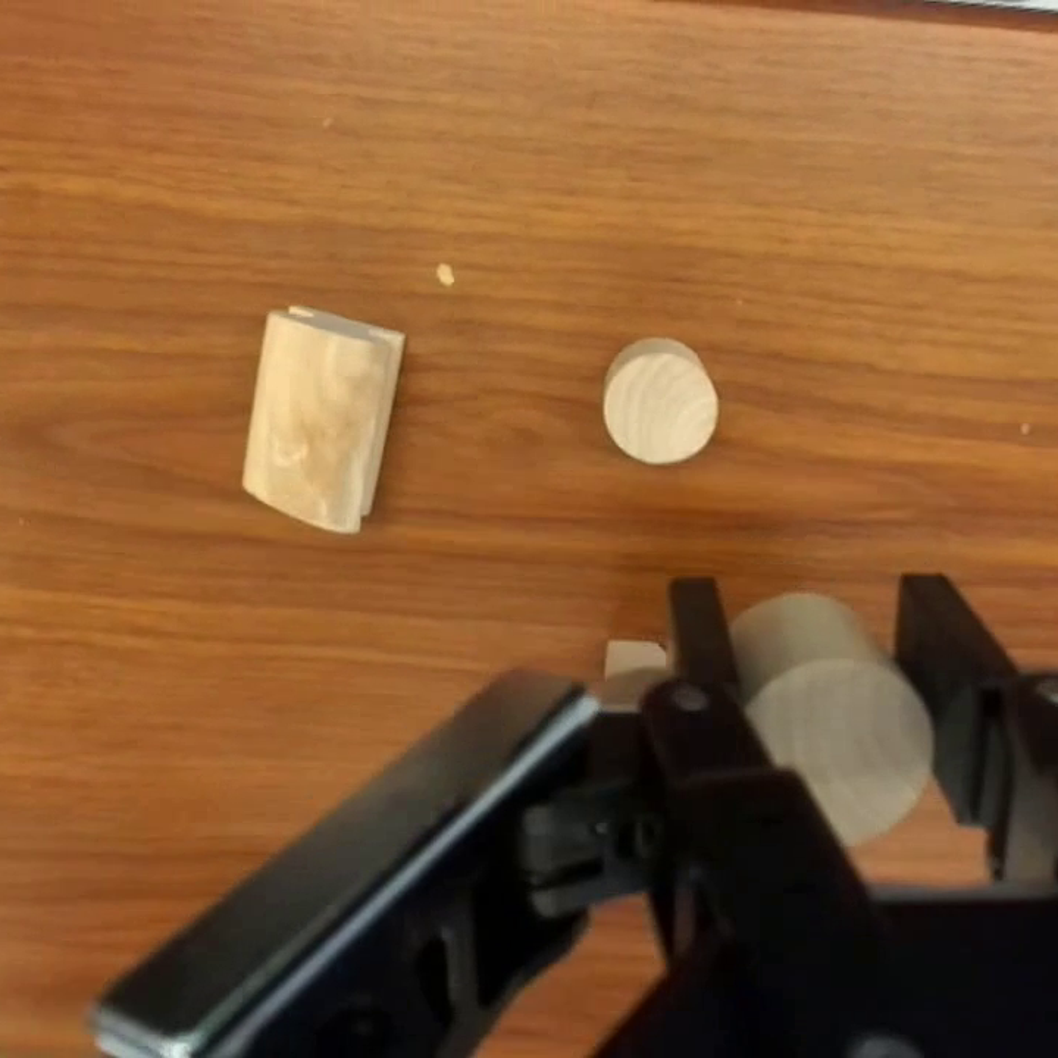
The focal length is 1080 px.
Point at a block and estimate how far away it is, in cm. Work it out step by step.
Position in the image: (331, 357)
Edges: (252, 406), (385, 432)
Span in the image = sqrt((385 - 252)**2 + (432 - 406)**2) = 136 px
Real span ~ 3.4 cm
Depth = focal length * real span / span in the image = 1080 * 3.4 / 136 = 27.0 cm
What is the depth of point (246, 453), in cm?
28.5
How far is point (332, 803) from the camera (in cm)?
34.8
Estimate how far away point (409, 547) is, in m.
0.32
